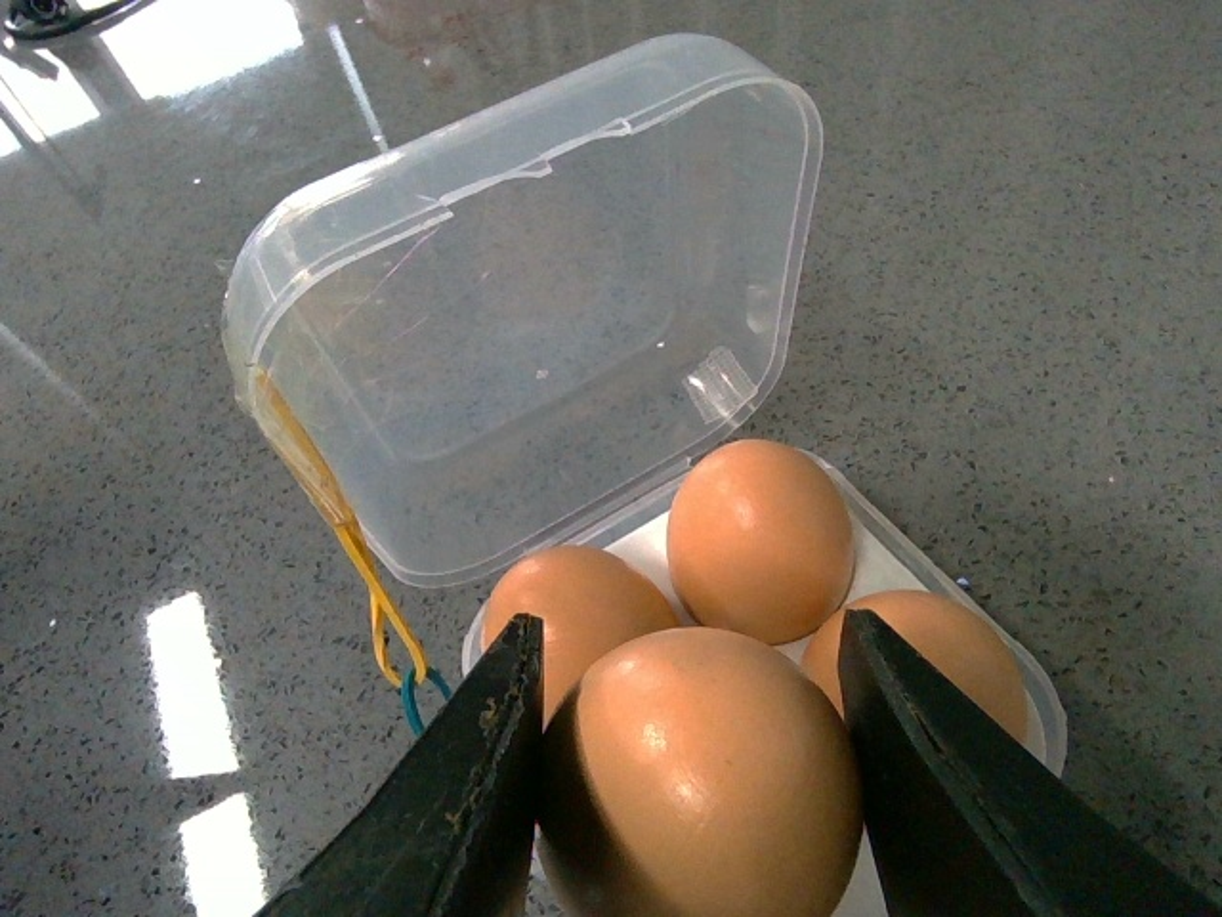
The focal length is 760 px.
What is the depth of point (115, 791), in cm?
20.1
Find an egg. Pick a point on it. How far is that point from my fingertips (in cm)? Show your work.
Where the fingertips would meet: at (672, 638), depth ≈ 10.0 cm
Egg: at (701, 791), depth ≈ 7.8 cm
Ahead = object depth - fingertip depth = 7.8 - 10.0 = -2.2 cm
Right of the fingertips ≈ 0.1 cm
Down from the fingertips ≈ 1.1 cm
Total distance = sqrt(ahead^2 + right^2 + down^2) = sqrt((-2.2)^2 + 0.1^2 + 1.1^2) = 2.5 cm
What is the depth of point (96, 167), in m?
0.455
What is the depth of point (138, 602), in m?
0.240
